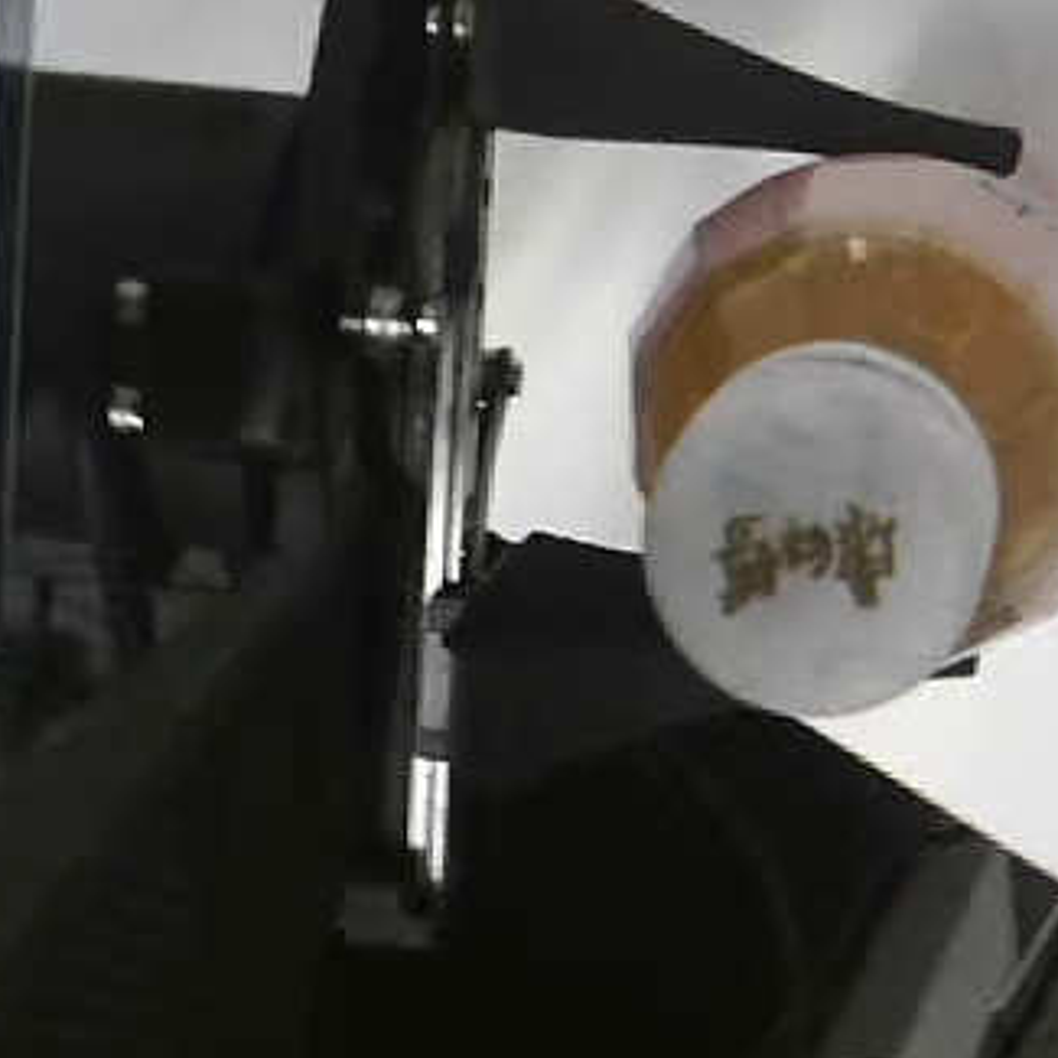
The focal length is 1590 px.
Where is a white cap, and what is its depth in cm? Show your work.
Pixel: (821, 515)
Edge pixels: (771, 709), (871, 348)
Size in the image = sqrt((871 - 771)^2 + (709 - 348)^2) = 375 px
Real size: about 3.2 cm
Depth = focal length * real size / size in the image = 1590 * 3.2 / 375 = 13.6 cm
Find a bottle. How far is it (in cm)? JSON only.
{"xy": [896, 405], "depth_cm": 13.1}
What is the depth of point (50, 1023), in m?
0.072
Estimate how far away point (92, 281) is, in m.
0.178
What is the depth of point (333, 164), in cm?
18.8
